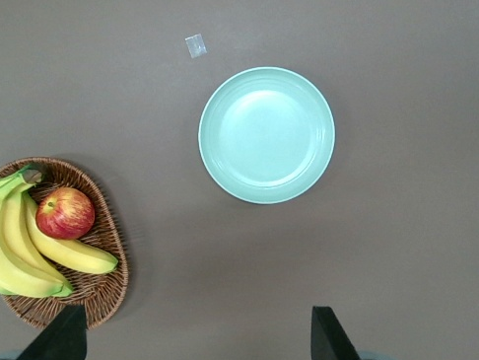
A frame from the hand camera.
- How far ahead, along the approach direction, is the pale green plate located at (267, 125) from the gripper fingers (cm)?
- Around 42 centimeters.
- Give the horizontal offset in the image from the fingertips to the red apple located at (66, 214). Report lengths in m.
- Left: 0.21 meters.
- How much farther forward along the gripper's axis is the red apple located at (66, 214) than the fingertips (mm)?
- Around 358 millimeters.
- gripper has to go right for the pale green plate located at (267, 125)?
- Yes.
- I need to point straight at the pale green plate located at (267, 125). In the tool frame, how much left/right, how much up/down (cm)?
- Right: 7 centimeters, up: 9 centimeters.
